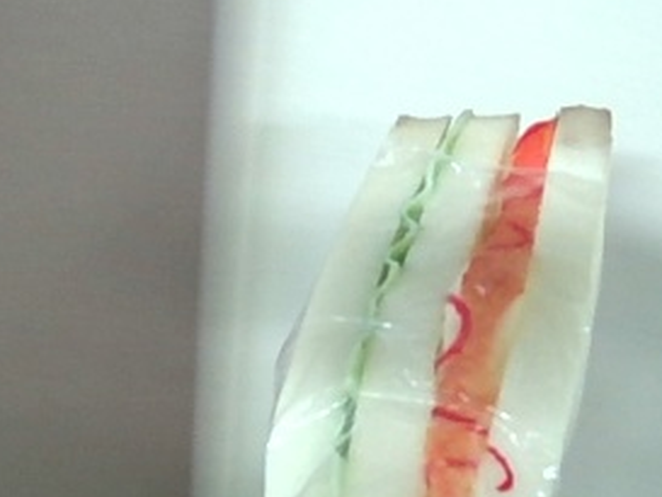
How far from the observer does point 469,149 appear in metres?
0.179

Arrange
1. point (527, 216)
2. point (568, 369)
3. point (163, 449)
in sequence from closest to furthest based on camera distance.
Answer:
point (568, 369), point (527, 216), point (163, 449)

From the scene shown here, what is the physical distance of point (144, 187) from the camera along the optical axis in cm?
27.7

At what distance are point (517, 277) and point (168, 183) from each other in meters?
0.146

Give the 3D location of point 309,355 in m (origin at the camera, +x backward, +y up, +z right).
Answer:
(-0.146, -0.017, -0.003)

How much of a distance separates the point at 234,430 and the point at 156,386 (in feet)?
0.087

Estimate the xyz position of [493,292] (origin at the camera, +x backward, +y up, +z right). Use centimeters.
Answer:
(-15.0, -0.7, 2.6)

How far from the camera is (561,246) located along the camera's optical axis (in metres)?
0.157

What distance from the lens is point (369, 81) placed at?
0.848ft

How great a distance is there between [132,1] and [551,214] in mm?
152

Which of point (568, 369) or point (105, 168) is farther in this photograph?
point (105, 168)

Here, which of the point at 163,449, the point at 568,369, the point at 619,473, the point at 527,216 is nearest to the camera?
the point at 568,369

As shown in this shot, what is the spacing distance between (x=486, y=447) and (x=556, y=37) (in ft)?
0.489

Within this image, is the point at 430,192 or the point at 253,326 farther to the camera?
the point at 253,326

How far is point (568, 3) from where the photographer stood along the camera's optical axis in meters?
0.245

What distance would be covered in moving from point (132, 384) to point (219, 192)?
0.065 meters

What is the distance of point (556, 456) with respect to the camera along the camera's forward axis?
13.4cm

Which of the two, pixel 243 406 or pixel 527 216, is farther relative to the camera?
pixel 243 406

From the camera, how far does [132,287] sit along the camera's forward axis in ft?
0.930

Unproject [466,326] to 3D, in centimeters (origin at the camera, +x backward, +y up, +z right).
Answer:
(-14.4, -1.2, 2.1)

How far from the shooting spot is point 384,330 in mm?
147

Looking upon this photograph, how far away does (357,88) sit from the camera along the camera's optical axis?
25.9 centimetres

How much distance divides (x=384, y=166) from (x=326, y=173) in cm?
8.6
